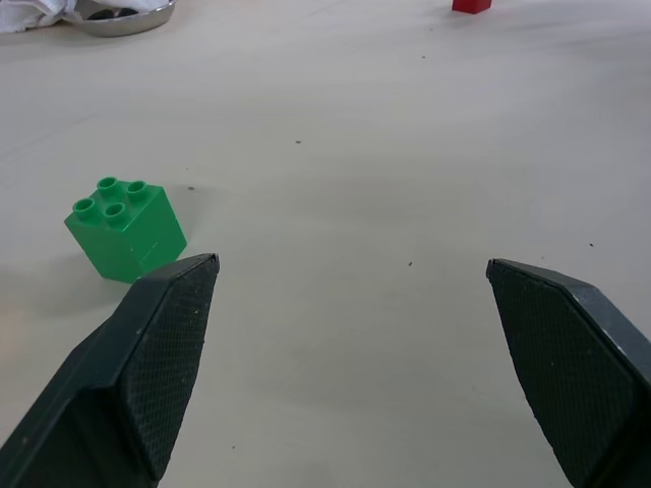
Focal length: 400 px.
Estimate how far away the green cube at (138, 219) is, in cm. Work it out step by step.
Actual size ≈ 4.7 cm
Edge pixels: (82, 249), (169, 203)
Apparent size = √((169 - 82)² + (249 - 203)²) = 98 px
Depth = focal length · actual size / apparent size = 400 · 4.7 / 98 = 19.2 cm
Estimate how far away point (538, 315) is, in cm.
7.9
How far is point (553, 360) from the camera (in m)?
0.074
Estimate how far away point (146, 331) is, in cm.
6.4
